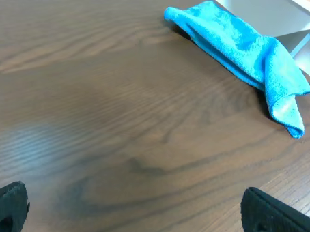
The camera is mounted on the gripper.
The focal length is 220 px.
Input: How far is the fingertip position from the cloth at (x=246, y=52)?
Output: roughly 379 mm
